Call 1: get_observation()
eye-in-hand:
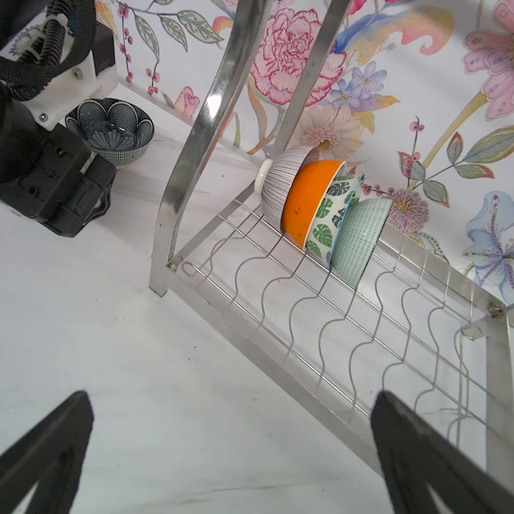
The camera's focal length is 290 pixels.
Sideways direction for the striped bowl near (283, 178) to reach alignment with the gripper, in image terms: left.
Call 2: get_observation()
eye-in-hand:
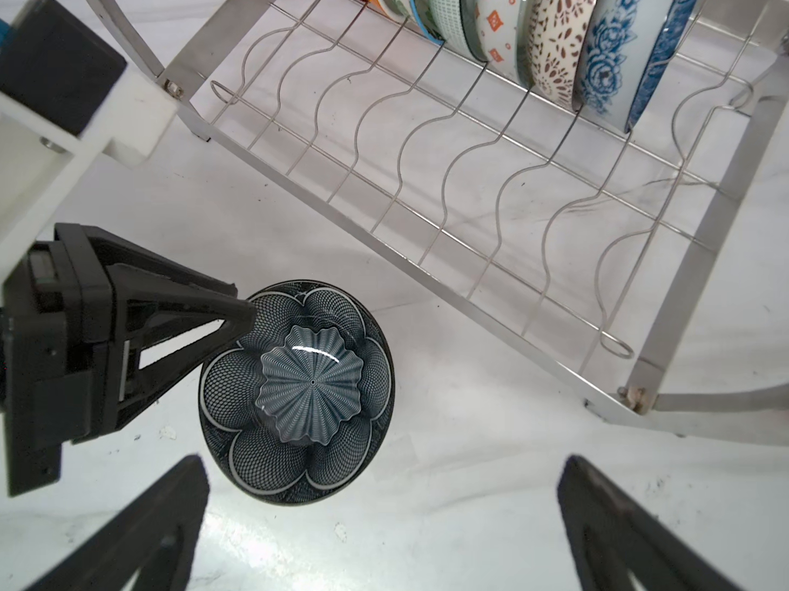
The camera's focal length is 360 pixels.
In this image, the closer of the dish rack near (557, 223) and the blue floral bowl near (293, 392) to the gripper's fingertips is the blue floral bowl.
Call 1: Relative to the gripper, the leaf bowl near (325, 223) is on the right.
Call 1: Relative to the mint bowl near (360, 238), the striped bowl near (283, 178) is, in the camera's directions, 8.3 cm to the left, 6.6 cm up and 1.7 cm forward.
